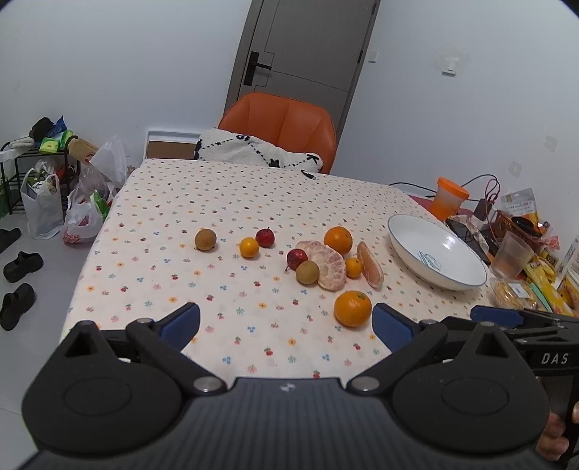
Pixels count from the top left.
Relative to the camera, the spot at pixel <340, 34> sits at a depth of 1.47 m.
Of the spot at pixel <318, 89> and the spot at pixel <107, 133>, the more remote from the camera is the spot at pixel <318, 89>.
From the lens, the spot at pixel <473, 281> is about 0.38 m away.
In the depth comparison of the spot at pixel <113, 203> and the spot at pixel <400, 83>, the closer one is the spot at pixel <113, 203>.
In this image, the depth of the spot at pixel <184, 26> is roughly 1.17 m.
As the crow flies, the spot at pixel <318, 89> to the spot at pixel <340, 34> is 0.47 m.
Going straight from the spot at pixel <473, 281> to the spot at pixel <400, 83> covers 1.44 m.
